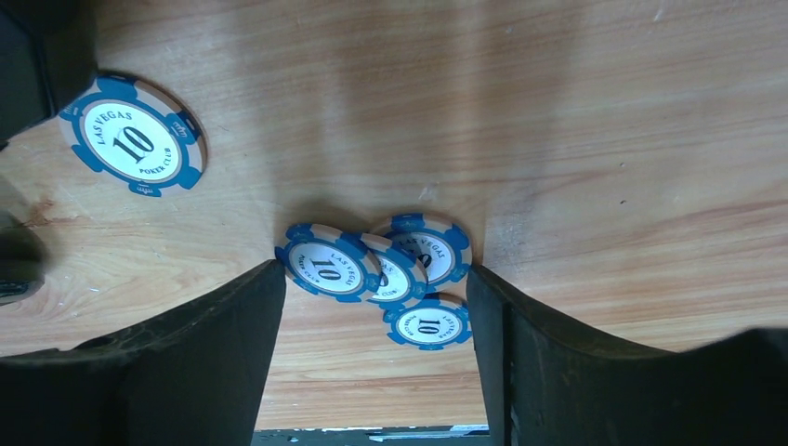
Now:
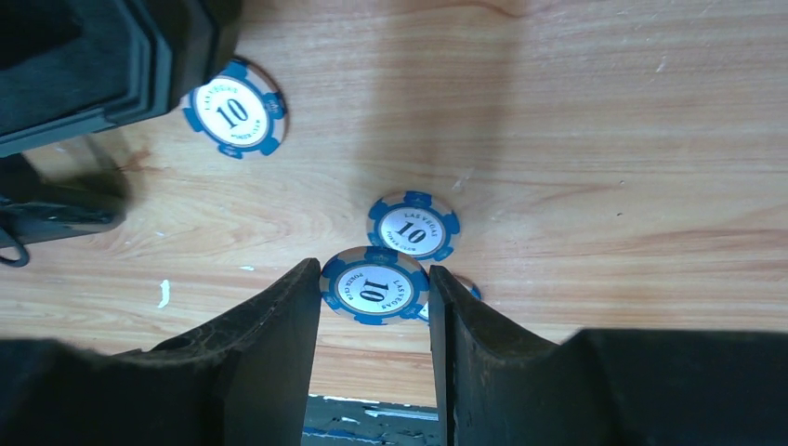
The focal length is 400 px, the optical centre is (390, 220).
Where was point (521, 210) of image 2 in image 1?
[506, 212]
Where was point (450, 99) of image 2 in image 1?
[397, 92]
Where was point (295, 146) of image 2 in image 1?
[222, 173]
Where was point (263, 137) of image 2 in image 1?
[179, 168]
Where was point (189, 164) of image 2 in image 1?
[103, 210]
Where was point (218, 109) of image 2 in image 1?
[115, 141]
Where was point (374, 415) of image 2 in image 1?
[380, 440]
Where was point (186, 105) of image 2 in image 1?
[74, 141]
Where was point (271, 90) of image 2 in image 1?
[173, 110]
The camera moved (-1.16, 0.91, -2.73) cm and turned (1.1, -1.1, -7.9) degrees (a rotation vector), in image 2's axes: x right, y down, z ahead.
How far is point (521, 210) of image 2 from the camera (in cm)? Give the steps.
Match in image 1: (506, 212)
Lens distortion: small
Without the rotation = (506, 212) rotated by (-1.1, 1.1, 7.9) degrees = (514, 236)
Shift in y = 236 - 210 = 26 px
Pixels from centre = 236 - 220 = 16 px
Depth = (focal length · move down - pixels from centre · move ahead) / shift = (400 · 0.91 - 16 · (-2.73)) / 26 = (364 - (-43.68)) / 26 = 407.68 / 26 = 15.7 cm
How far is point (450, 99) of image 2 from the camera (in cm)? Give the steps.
Match in image 1: (397, 92)
Lens distortion: small
Without the rotation = (397, 92) rotated by (-1.1, 1.1, 7.9) degrees = (422, 103)
Shift in x = 422 - 450 = -28 px
Pixels from centre = 422 - 390 = 32 px
Depth = (focal length · move right - pixels from centre · move ahead) / shift = (400 · (-1.16) - 32 · (-2.73)) / (-28) = (-464 - (-87.36)) / (-28) = -376.64 / (-28) = 13.5 cm
